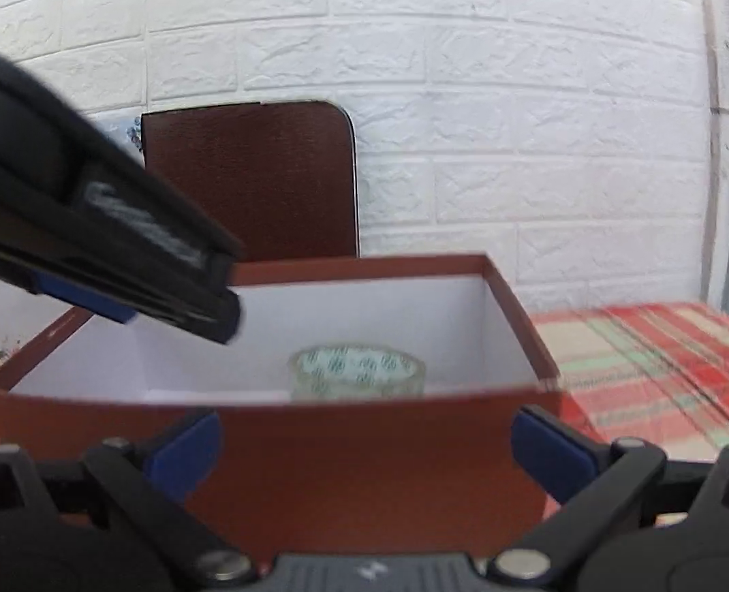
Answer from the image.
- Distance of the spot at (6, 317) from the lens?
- 479 mm
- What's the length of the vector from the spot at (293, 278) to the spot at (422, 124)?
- 243 mm
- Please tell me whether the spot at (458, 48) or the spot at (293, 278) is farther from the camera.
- the spot at (458, 48)
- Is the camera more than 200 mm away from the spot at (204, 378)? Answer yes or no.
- yes
